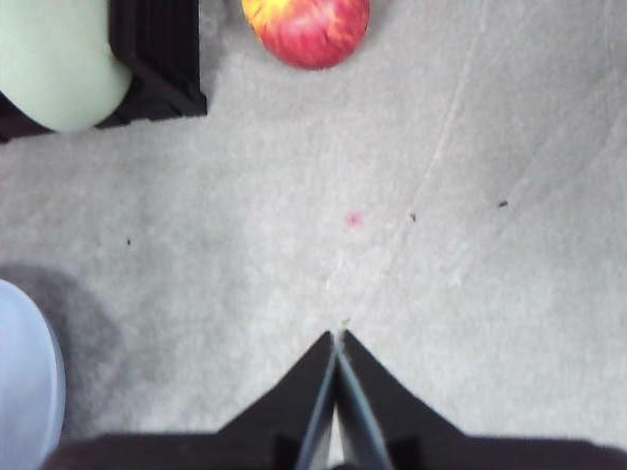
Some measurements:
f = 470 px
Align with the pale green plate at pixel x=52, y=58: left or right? The pale green plate at pixel x=52, y=58? left.
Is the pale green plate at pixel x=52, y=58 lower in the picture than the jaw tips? No.
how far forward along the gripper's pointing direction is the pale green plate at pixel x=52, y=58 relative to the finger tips About 5 inches along the axis.
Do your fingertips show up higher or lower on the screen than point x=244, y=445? In the image, the fingertips appear higher than point x=244, y=445.
